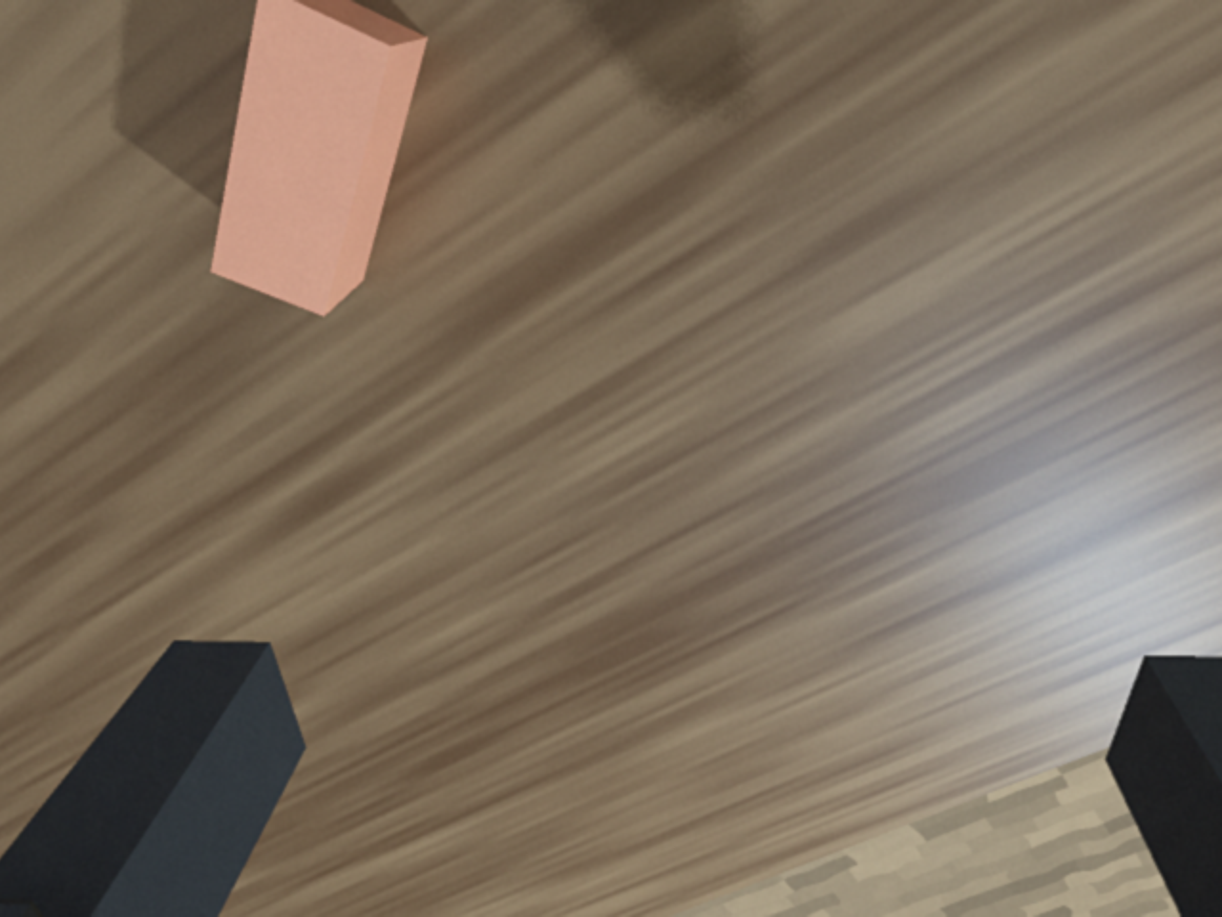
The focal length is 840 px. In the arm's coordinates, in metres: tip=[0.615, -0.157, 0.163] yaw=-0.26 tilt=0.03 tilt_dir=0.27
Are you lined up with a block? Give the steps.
Block: at (314, 148)
Where the gripper would land: (702, 439)
Offset right in the image ≈ -0.054 m
Offset up in the image ≈ 0.055 m
Image right, in the arm's axes = (cos(yaw), sin(yaw)) = (cos(-0.26), sin(-0.26)) = (0.966, -0.257)
Image up, in the arm's axes = (-sin(yaw), cos(yaw)) = (0.257, 0.966)
Move = offset right × image right + offset up × image up = -0.054 × (0.966, -0.257) + 0.055 × (0.257, 0.966) = (-0.038, 0.067) m
New position = tip + move = (0.615, -0.157) + (-0.038, 0.067) = (0.577, -0.090) m
Length of the move = √((-0.038)² + 0.067²) = 0.077 m
Lined up (within 0.02 m)? 0.077 ≥ 0.02, so no
